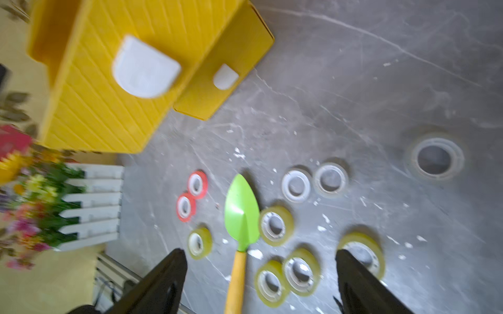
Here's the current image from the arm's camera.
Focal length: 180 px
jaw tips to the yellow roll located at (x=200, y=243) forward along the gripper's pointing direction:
16.7 cm
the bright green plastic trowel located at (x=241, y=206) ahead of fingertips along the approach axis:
16.2 cm
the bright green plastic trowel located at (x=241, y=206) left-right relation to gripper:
left
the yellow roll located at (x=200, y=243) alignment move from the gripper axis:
10.9 cm to the left, 19.7 cm down
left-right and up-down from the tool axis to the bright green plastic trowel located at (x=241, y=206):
2.6 cm to the left, 10.7 cm down
